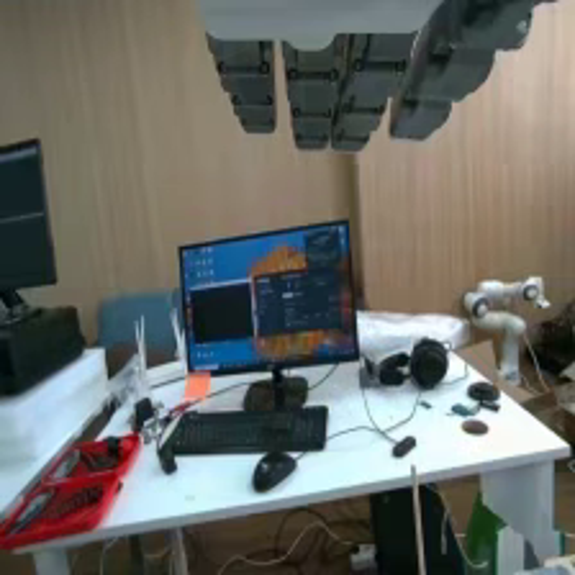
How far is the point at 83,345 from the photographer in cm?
127.3

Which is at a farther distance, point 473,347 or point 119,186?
point 119,186

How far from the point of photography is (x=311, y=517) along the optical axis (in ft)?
5.657

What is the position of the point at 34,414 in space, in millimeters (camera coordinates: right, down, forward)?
(-734, 277, 997)

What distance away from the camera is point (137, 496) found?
2.599ft

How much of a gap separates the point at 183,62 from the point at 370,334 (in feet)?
7.245

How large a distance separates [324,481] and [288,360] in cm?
36.3

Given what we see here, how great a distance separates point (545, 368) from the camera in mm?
2623

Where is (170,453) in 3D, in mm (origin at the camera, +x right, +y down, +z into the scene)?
(-303, 316, 879)

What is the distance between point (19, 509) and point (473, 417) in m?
1.069

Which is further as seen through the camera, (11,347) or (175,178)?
(175,178)

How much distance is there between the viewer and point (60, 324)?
46.42 inches

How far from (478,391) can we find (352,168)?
187.0 cm

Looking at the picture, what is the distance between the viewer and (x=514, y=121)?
2528mm

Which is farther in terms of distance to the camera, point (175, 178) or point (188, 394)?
point (175, 178)

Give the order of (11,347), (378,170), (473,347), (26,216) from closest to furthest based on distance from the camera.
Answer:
(11,347) → (26,216) → (473,347) → (378,170)

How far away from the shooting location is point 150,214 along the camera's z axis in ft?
8.681

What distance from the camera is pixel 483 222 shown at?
258.7 centimetres

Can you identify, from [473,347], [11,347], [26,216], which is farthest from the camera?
[473,347]

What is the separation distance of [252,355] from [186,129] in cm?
192.9

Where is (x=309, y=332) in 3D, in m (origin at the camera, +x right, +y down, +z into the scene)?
(0.055, 0.106, 1.067)

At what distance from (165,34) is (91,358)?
6.605ft

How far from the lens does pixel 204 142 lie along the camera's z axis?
2.595 meters
